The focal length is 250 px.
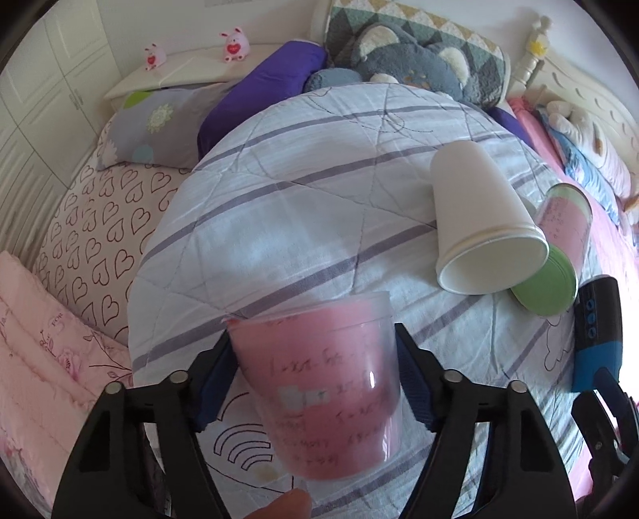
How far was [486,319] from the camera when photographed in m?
0.138

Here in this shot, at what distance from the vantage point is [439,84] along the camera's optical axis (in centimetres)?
52.5

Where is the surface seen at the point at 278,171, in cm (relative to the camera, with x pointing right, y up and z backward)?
(-2.6, 6.7, -16.9)

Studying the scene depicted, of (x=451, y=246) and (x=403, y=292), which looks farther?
(x=403, y=292)

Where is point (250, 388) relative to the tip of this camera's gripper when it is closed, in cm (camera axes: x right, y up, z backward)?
(-2.7, -1.8, 3.9)

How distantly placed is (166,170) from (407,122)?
798mm

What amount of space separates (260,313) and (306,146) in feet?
0.436

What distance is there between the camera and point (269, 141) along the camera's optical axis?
18.3cm

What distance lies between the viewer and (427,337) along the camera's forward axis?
0.132 metres

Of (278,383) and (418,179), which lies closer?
(278,383)

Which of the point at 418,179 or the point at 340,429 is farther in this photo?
the point at 418,179

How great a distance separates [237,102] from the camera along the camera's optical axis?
424 millimetres

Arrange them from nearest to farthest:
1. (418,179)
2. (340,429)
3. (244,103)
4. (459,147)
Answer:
(340,429), (459,147), (418,179), (244,103)

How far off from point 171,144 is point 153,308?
30.03 inches

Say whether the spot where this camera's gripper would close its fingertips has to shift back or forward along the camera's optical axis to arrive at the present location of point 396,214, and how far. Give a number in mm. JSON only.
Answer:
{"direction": "forward", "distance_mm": 32}

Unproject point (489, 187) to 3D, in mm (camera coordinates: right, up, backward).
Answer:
(98, 42, -108)

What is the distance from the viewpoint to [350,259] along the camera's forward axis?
147 mm

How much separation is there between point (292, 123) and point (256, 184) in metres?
0.076

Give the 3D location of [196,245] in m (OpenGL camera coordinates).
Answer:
(-0.075, 0.011, -0.143)

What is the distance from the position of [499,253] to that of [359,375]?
0.369ft

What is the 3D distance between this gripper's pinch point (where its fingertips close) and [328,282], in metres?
0.027

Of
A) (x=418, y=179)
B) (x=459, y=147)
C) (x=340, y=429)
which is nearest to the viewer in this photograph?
(x=340, y=429)

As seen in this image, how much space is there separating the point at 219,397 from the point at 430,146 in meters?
0.250

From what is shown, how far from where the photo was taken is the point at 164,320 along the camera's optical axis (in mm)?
125

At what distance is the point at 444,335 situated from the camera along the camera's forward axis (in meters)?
0.133

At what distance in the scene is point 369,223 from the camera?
158 millimetres

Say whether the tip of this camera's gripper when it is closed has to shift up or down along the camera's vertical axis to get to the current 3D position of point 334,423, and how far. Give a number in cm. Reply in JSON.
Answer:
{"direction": "down", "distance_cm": 2.3}
